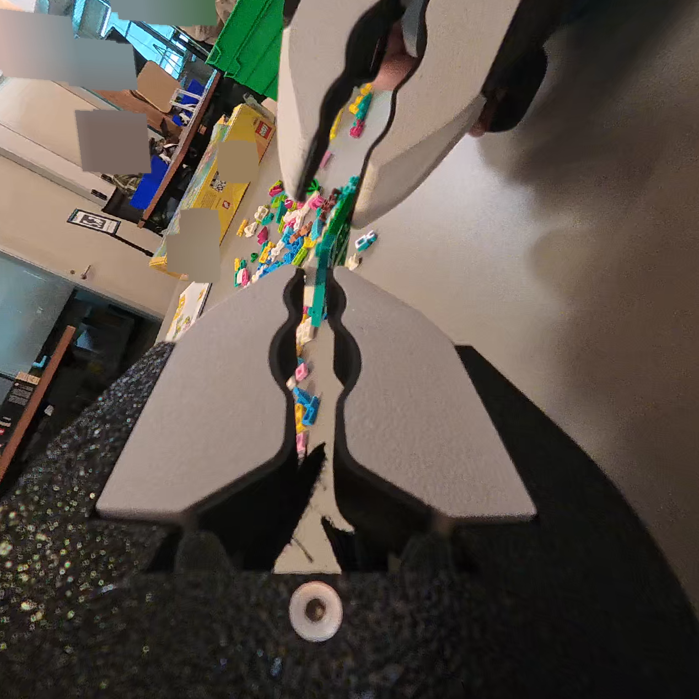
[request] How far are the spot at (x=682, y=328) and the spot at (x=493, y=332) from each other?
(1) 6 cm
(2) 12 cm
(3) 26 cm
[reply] 1
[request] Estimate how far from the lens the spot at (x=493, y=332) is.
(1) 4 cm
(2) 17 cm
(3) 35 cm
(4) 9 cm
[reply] 2
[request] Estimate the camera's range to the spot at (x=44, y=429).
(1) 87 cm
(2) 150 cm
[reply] 2
